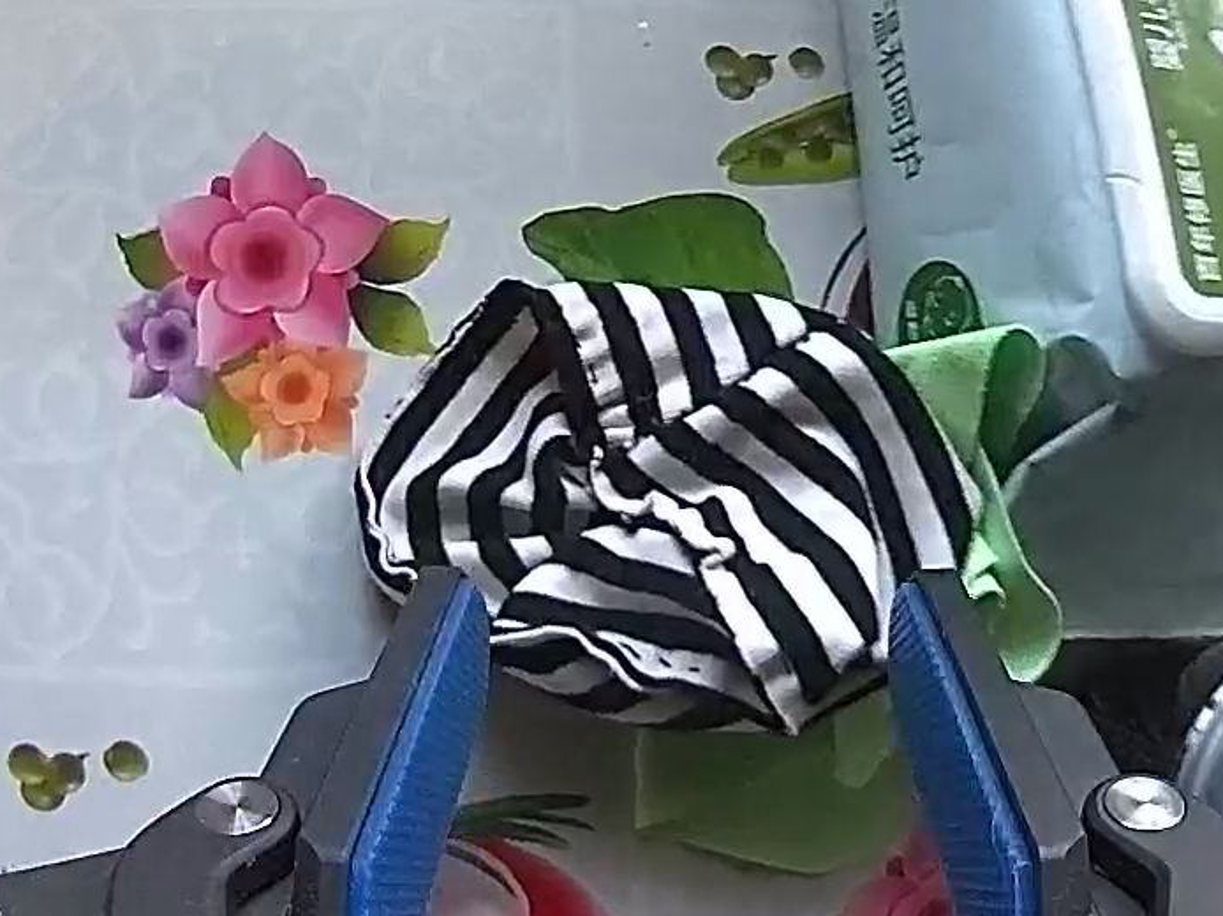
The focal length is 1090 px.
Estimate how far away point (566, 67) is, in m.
0.207
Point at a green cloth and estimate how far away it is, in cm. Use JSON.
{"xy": [966, 391], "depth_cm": 16.5}
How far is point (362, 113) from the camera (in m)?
0.194
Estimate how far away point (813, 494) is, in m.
0.163
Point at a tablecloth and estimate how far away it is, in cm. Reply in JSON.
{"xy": [16, 59], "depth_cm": 17.6}
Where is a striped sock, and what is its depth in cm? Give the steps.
Location: (667, 497)
Edges: (549, 692), (801, 307)
Size in pixels = √((801 - 549)² + (692 - 307)²) = 460 px
Actual size ≈ 7.3 cm
Distance from the camera = focal length · actual size / size in pixels = 1090 · 7.3 / 460 = 17.3 cm
